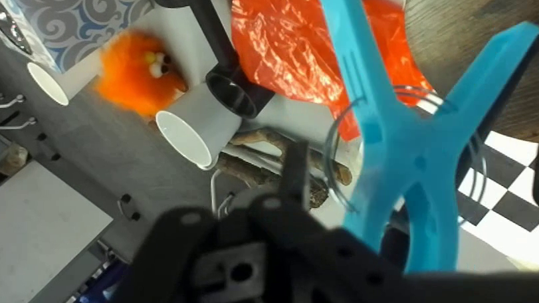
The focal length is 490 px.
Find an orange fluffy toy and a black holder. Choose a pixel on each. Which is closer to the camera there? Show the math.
Orange fluffy toy: at (140, 84), depth ≈ 61.7 cm
Black holder: at (243, 97), depth ≈ 53.0 cm
Comparison: 53.0 < 61.7
Answer: black holder
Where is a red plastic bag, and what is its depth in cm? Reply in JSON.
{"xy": [279, 28], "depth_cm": 43.1}
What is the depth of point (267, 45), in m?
0.45
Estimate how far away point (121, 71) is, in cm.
60.6
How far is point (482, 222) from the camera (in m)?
0.49
